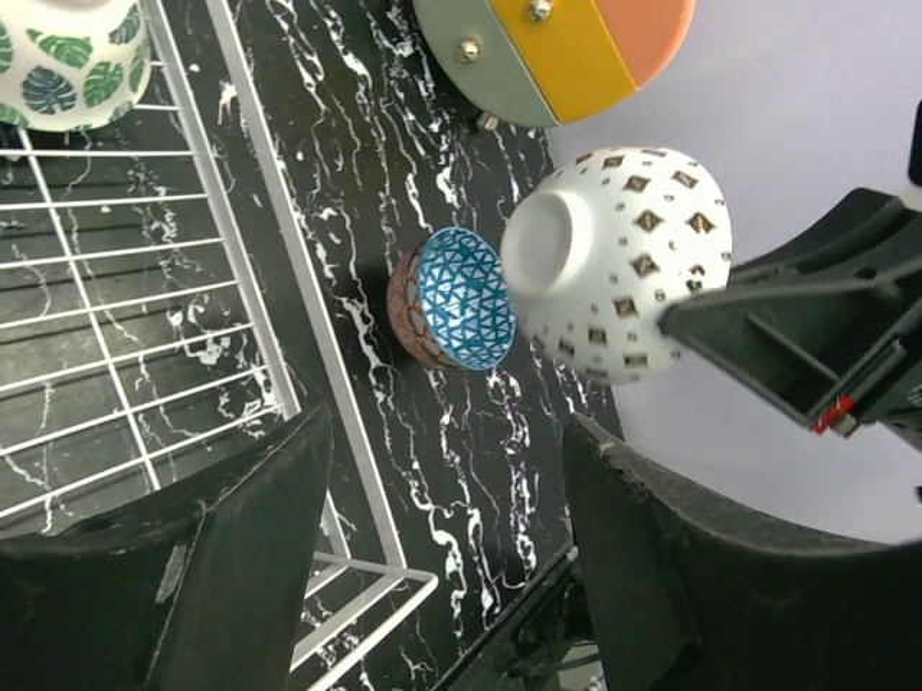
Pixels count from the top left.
Query: After a left-right mirror of this image, would the part of the leaf-patterned bowl seen at (75, 56) sit in the right or left half?
Result: right
Query: If a grasp were aimed at the exact centre of this view, on which side of the leaf-patterned bowl seen at (75, 56) would the gripper close, left or right?
Result: right
